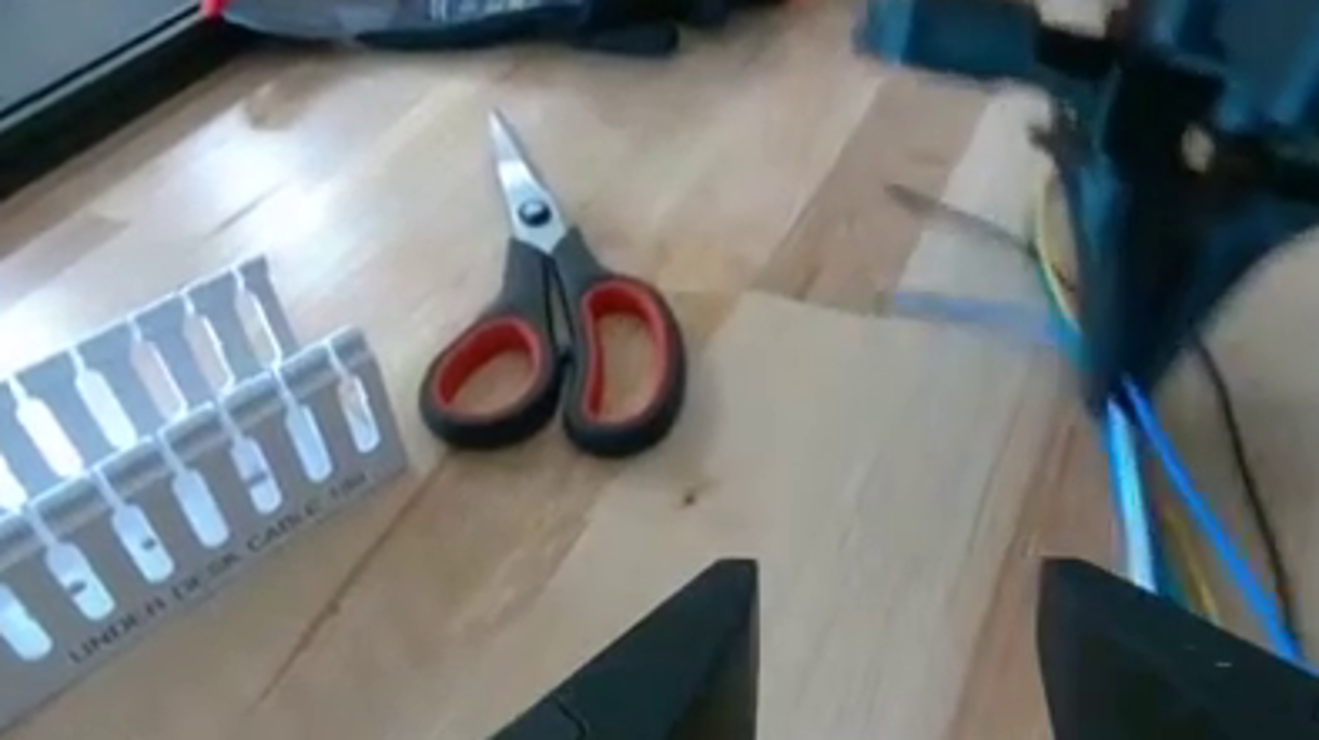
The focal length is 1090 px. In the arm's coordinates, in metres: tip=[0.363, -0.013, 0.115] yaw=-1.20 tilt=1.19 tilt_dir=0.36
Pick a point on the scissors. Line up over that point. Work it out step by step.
Scissors: pixel (560, 282)
Where the gripper would land: below the picture
Error right in the picture ≈ -0.082 m
Error up in the picture ≈ 0.214 m
Picture right, in the arm's axes = (cos(yaw), sin(yaw)) = (cos(-1.20), sin(-1.20)) = (0.362, -0.932)
Picture up, in the arm's axes = (-sin(yaw), cos(yaw)) = (0.932, 0.362)
Move = error right × picture right + error up × picture up = -0.082 × (0.362, -0.932) + 0.214 × (0.932, 0.362) = (0.170, 0.154) m
Target = tip + move = (0.363, -0.013) + (0.170, 0.154) = (0.533, 0.141) m
Length of the move = √(0.170² + 0.154²) = 0.229 m
Lined up already (within 0.02 m)? 0.229 ≥ 0.02, so no
